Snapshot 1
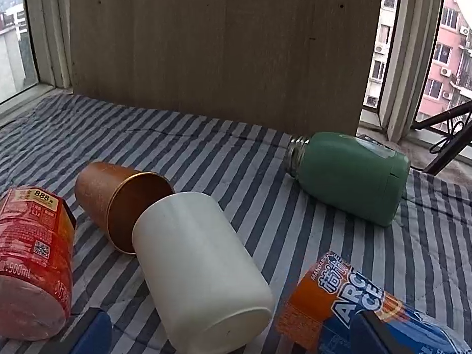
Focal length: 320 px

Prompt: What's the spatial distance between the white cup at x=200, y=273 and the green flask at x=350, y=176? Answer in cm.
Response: 18.1

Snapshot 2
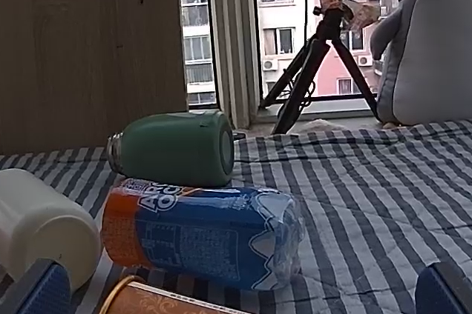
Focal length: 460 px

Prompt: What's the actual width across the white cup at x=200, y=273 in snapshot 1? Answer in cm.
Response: 6.7

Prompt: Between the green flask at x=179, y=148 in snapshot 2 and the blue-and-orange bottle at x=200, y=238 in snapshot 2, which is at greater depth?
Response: green flask

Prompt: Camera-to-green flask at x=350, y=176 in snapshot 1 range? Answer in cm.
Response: 27.9

